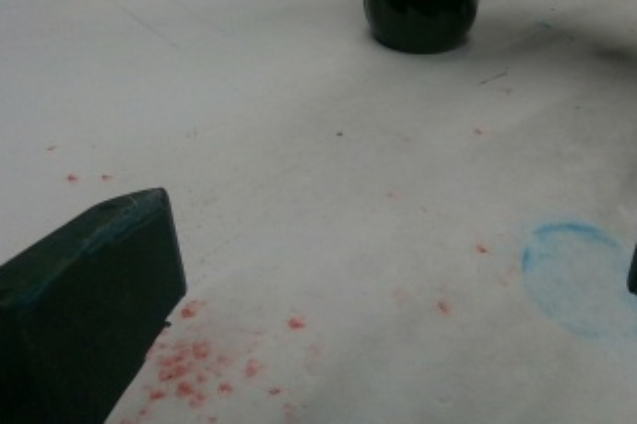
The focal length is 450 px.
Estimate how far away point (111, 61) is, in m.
0.235
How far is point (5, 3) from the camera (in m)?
0.279
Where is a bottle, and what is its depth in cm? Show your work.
Position in the image: (418, 11)
Opposite edges: (368, 17), (475, 17)
Apparent size = 475 - 368 = 107 px
Physical size ≈ 5.9 cm
Depth = focal length × physical size / apparent size = 450 × 5.9 / 107 = 24.8 cm
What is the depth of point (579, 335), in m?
0.137
